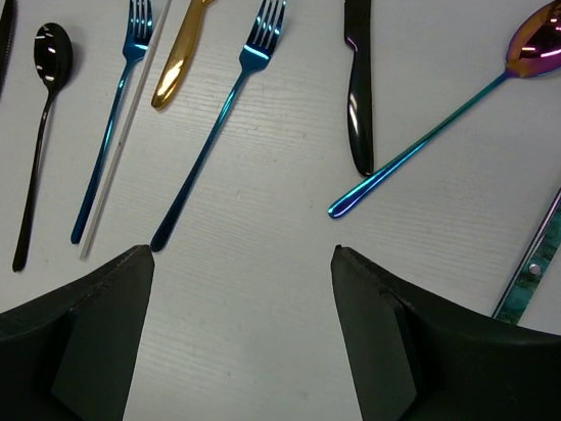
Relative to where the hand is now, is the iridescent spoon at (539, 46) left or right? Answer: right
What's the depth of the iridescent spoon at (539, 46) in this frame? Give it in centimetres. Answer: 25.1
